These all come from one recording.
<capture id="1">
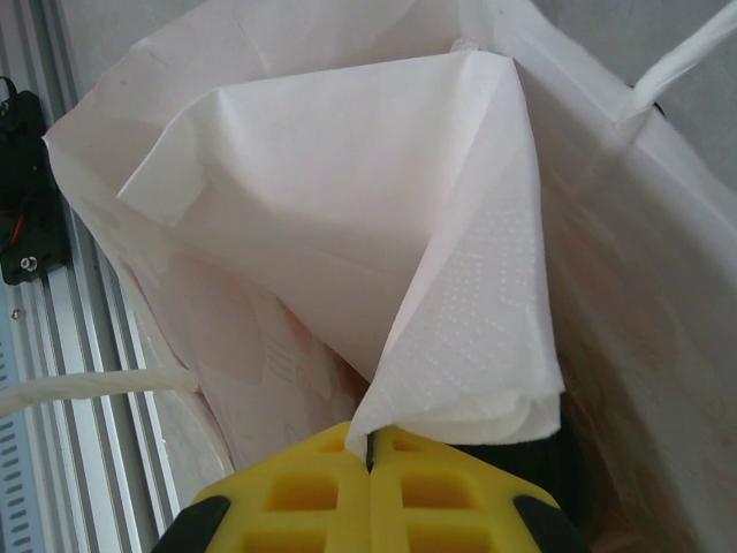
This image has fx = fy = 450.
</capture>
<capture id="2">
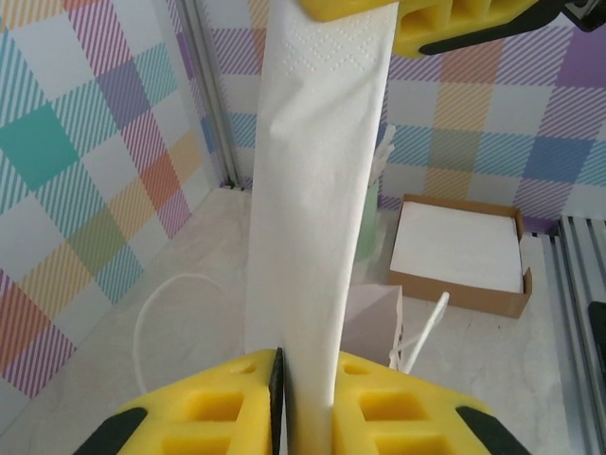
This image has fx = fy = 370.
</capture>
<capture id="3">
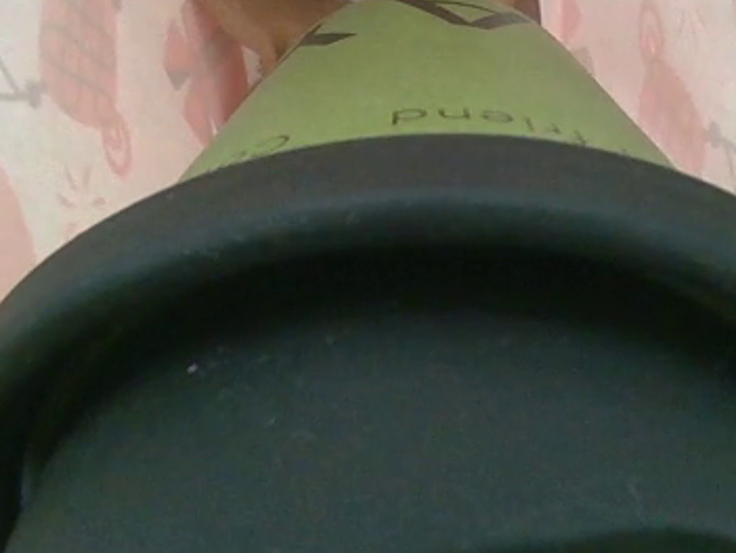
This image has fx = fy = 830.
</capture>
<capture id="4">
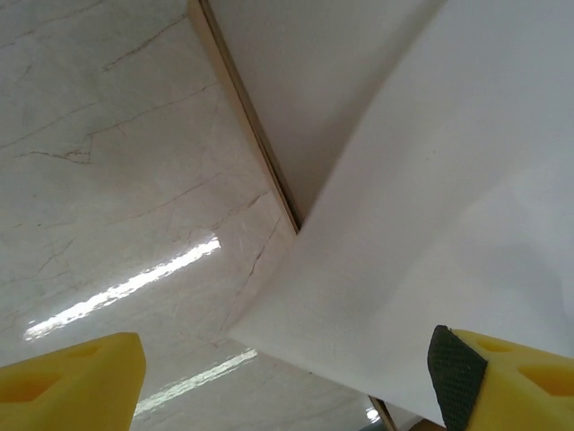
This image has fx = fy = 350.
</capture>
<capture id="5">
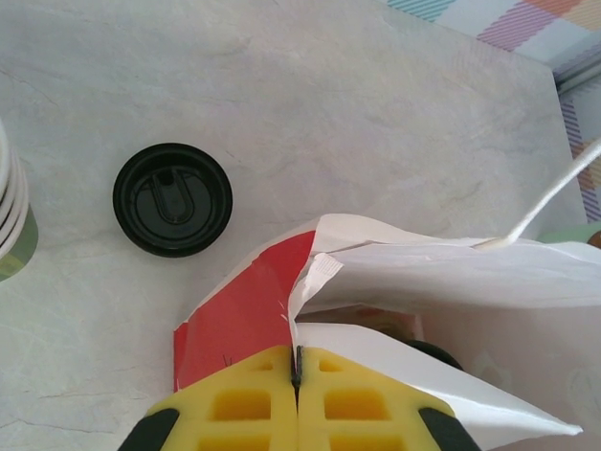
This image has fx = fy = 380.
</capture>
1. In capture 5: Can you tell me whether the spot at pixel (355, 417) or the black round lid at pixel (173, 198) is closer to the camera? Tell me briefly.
Going with the spot at pixel (355, 417).
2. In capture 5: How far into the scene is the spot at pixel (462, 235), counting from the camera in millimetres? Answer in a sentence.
I'd say 474 millimetres.
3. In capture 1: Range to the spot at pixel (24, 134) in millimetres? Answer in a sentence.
It's about 446 millimetres away.
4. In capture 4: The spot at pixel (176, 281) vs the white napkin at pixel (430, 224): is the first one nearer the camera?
no
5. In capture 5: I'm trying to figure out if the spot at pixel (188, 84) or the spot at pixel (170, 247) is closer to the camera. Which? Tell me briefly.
Closer: the spot at pixel (170, 247)
